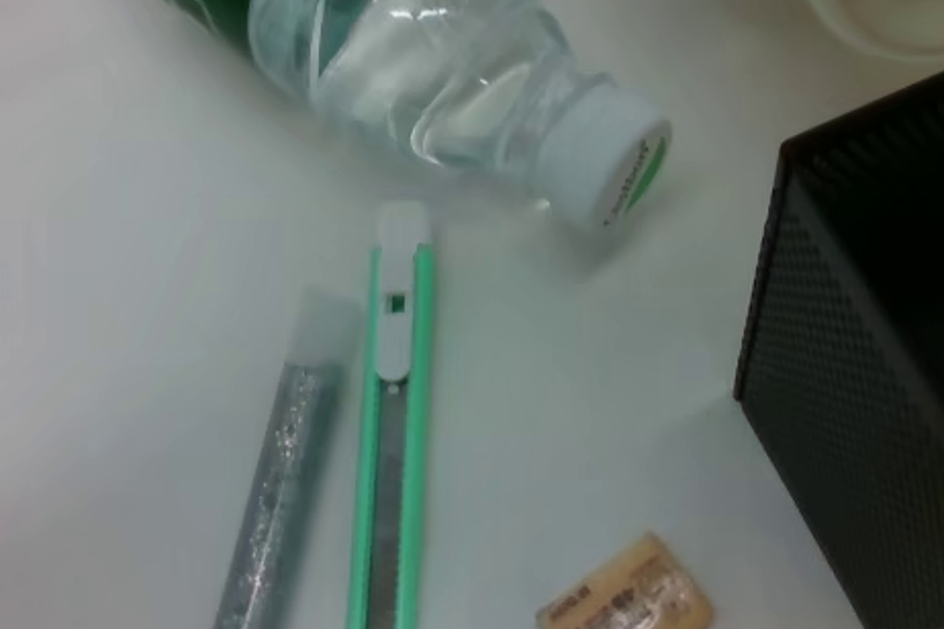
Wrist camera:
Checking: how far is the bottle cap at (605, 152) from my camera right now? Roughly 27 cm.
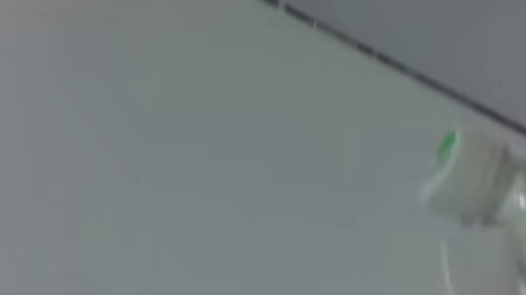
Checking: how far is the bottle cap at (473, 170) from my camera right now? Roughly 33 cm.
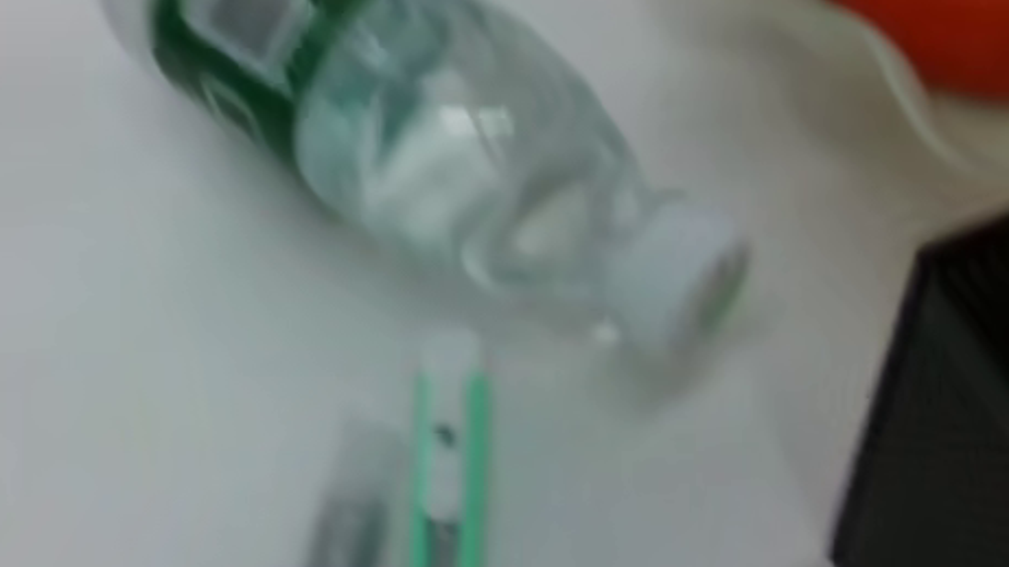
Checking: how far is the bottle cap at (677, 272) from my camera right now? Roughly 27 cm.
